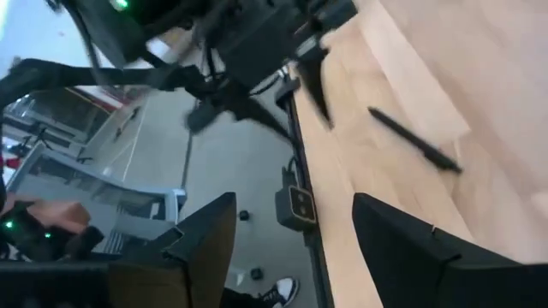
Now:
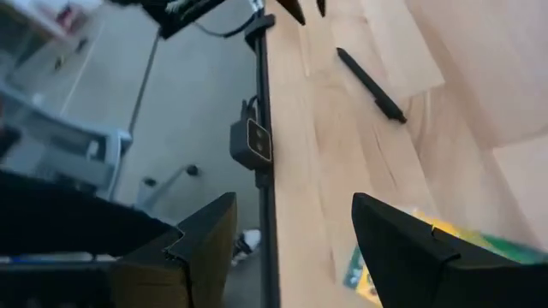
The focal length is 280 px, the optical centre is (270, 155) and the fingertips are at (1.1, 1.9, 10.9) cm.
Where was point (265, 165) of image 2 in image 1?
[310, 227]
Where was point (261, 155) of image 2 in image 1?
[306, 218]
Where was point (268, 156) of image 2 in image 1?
[312, 217]
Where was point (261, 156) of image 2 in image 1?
[306, 219]
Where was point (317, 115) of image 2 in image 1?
[354, 173]
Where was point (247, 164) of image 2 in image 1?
[295, 227]
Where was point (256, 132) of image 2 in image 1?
[298, 196]
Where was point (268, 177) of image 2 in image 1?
[315, 238]
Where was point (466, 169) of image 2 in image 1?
[509, 219]
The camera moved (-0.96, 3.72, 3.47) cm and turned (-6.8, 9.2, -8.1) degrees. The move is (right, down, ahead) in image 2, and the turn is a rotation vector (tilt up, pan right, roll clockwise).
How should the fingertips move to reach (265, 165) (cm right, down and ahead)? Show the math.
In image 1: (310, 227)
Lens distortion: small
With the camera's turn undone = (310, 227) rotated by (6.8, -9.2, 8.1) degrees = (257, 194)
Disparity in y = 194 − 165 = 29 px
Pixels from centre = 194 − 155 = 39 px
Depth = (focal length × move down − pixels from centre × move ahead) / disparity = (280 × 3.72 − 39 × 3.47) / 29 = (1041.6 − 135.33) / 29 = 906.27 / 29 = 31.3 cm
Right of the camera = (x − centre x) × depth / focal length = (265 − 270) × 31.3 / 280 = -0.6 cm
Down from the camera = (y − centre y) × depth / focal length = (165 − 155) × 31.3 / 280 = 1.1 cm
Offset = (right, down, depth) − fingertips = (-0.6, 1.1, 31.3) − (1.1, 1.9, 10.9) = (-1.7, -0.8, 20.4) cm
If I closed now, would that point be between the fingertips? no
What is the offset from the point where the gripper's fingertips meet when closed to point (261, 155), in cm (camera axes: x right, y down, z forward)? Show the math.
In image 1: (306, 218)
Lens distortion: small
With the camera's turn undone = (306, 218) rotated by (6.8, -9.2, 8.1) degrees = (254, 185)
Disparity in y = 185 − 155 = 30 px
Pixels from centre = 185 − 155 = 30 px
Depth = (focal length × move down − pixels from centre × move ahead) / disparity = (280 × 3.72 − 30 × 3.47) / 30 = (1041.6 − 104.1) / 30 = 937.5 / 30 = 31.2 cm
Right of the camera = (x − centre x) × depth / focal length = (261 − 270) × 31.2 / 280 = -1.0 cm
Down from the camera = (y − centre y) × depth / focal length = (155 − 155) × 31.2 / 280 = 0.0 cm
Offset = (right, down, depth) − fingertips = (-1.0, 0.0, 31.2) − (1.1, 1.9, 10.9) = (-2.1, -1.9, 20.3) cm
If I closed now, would that point be between the fingertips? no
